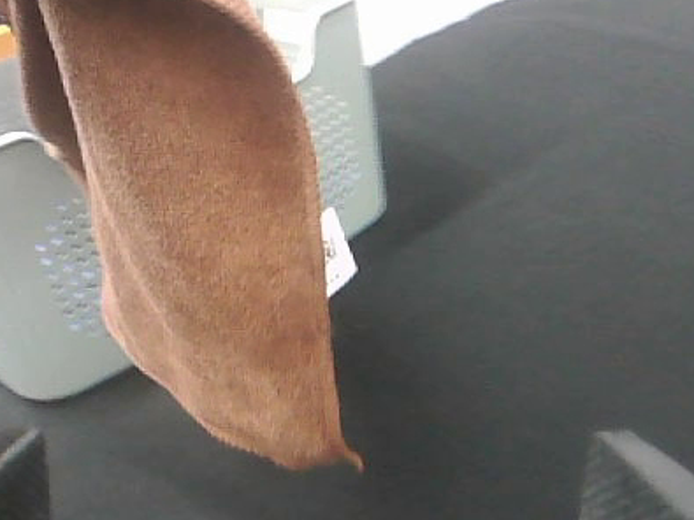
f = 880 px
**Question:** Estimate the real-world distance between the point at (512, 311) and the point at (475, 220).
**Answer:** 0.091 metres.

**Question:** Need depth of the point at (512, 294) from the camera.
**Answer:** 0.505 metres.

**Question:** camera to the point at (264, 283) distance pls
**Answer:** 0.254 metres.

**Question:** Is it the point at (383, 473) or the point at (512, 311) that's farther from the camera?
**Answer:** The point at (512, 311).

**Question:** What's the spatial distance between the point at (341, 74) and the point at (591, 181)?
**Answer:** 0.183 metres.

